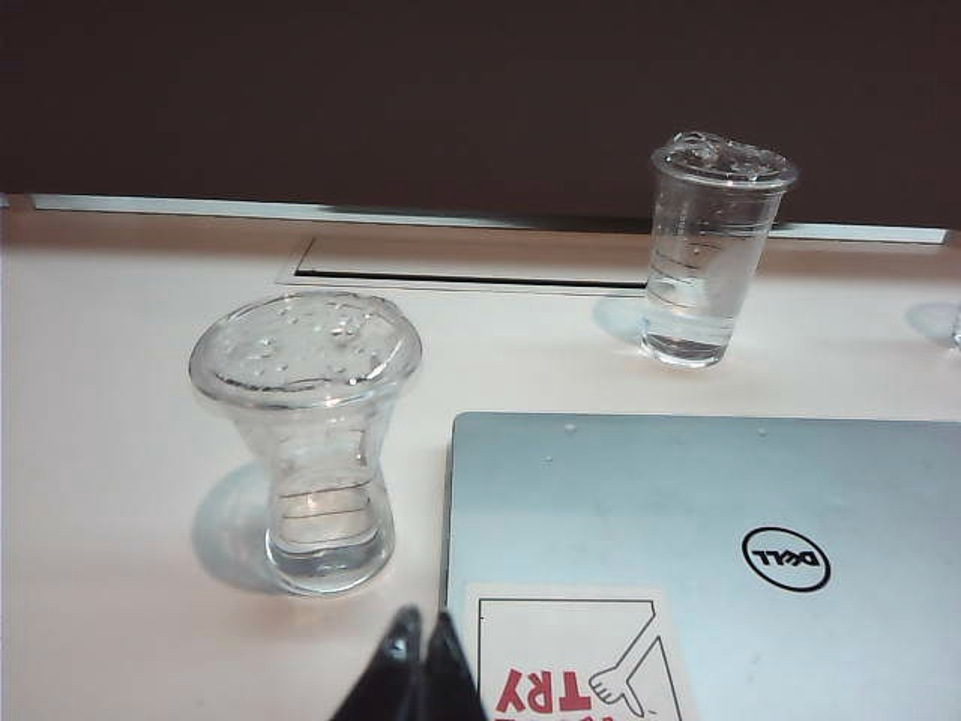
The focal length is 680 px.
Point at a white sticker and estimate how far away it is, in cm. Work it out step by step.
Pixel: (578, 661)
Edge pixels: (470, 653), (677, 653)
Size in the image = 677 − 470 = 207 px
Real size ≈ 8.6 cm
Depth = focal length × real size / size in the image = 680 × 8.6 / 207 = 28.3 cm
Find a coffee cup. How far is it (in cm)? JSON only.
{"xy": [308, 445], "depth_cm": 26.4}
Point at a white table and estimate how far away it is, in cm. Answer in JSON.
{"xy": [135, 391], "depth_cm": 45.6}
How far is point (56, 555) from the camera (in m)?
0.337
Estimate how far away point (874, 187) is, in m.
0.708
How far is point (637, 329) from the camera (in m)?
0.560
